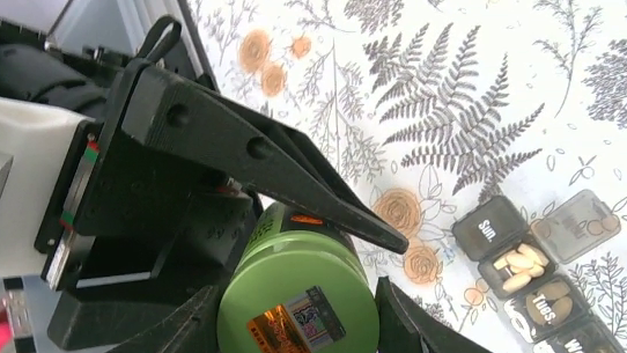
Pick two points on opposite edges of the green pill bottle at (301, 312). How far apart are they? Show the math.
Actual span ≈ 4.8 cm
Edge pixels: (231, 280), (376, 348)
Span in the image = √((376 − 231)² + (348 − 280)²) = 160 px
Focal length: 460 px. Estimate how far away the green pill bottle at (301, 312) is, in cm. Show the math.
Distance from the camera = focal length × actual span ÷ span in the image = 460 × 4.8 ÷ 160 = 13.8 cm
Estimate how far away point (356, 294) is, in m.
0.132
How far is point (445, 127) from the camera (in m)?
0.318
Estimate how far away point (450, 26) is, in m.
0.317
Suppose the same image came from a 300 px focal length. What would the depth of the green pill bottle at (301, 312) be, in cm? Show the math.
Distance from the camera = focal length × actual span ÷ span in the image = 300 × 4.8 ÷ 160 = 9.0 cm
